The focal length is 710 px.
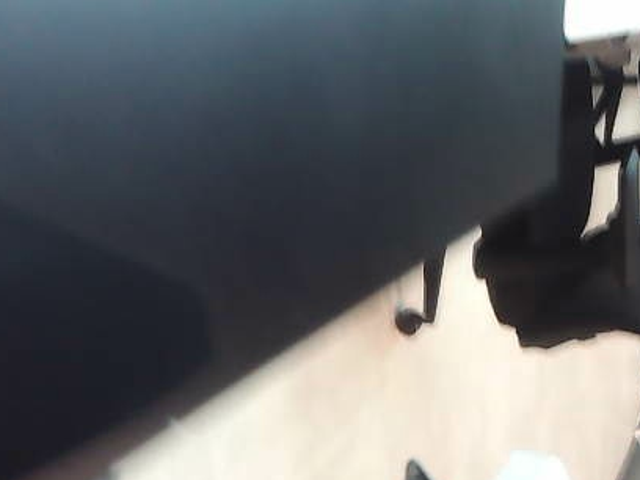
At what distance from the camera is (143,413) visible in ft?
0.325

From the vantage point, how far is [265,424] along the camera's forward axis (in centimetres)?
120.4

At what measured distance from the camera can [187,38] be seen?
0.314 feet

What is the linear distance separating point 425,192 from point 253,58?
2.62 inches

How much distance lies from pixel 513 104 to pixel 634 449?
382.7cm

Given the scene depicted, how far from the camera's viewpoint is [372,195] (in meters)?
0.142

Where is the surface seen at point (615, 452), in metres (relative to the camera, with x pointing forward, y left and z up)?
(3.463, -1.407, -1.009)

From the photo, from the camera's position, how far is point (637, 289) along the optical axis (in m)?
1.313

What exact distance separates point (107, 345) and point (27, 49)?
0.038 metres

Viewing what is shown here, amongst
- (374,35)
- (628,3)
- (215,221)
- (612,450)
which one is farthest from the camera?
(612,450)

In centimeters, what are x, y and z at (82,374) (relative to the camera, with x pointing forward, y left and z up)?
(8.9, 2.9, -1.7)

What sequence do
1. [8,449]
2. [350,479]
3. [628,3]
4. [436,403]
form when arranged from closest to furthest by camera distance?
[8,449] → [628,3] → [350,479] → [436,403]

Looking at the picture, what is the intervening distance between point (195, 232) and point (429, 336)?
1.624m

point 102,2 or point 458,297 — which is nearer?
point 102,2

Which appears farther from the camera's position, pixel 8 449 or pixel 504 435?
pixel 504 435

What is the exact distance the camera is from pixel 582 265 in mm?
1269

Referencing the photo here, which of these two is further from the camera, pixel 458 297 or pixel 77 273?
pixel 458 297

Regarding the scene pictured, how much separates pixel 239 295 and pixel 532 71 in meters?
0.138

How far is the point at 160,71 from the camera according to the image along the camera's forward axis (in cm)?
9.2

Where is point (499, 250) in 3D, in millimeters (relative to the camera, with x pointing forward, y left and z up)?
(1355, -341, -19)

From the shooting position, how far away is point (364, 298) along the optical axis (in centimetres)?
14.6

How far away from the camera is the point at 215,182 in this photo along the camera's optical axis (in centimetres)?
10.4

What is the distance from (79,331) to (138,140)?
0.025 metres
